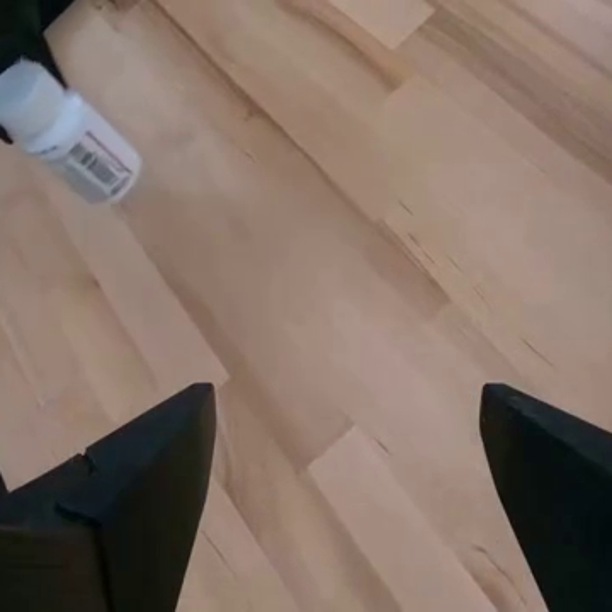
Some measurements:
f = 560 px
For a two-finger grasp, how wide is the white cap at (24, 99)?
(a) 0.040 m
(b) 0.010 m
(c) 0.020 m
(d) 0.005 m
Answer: (a)
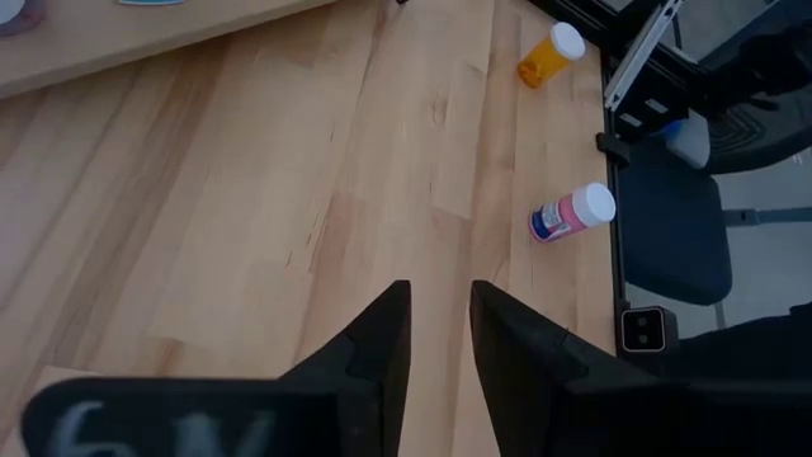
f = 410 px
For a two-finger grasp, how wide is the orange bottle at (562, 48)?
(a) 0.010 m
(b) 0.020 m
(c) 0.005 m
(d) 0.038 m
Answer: (d)
